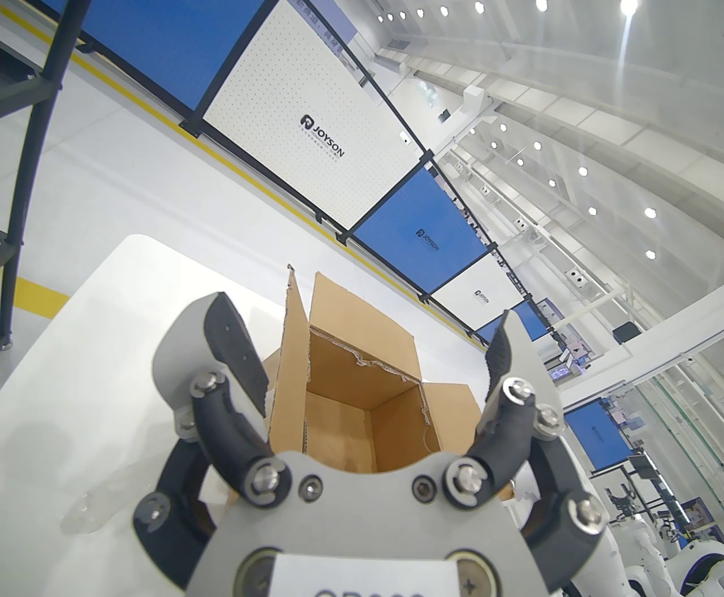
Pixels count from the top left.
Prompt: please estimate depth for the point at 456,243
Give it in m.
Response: 3.040 m.

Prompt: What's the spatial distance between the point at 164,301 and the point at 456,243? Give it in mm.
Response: 2995 mm.

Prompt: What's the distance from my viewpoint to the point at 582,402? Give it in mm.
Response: 4777 mm.

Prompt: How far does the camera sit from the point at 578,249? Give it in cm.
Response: 594.7 cm.

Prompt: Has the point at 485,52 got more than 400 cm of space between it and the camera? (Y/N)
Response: Y.

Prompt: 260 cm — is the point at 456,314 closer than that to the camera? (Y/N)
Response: N.

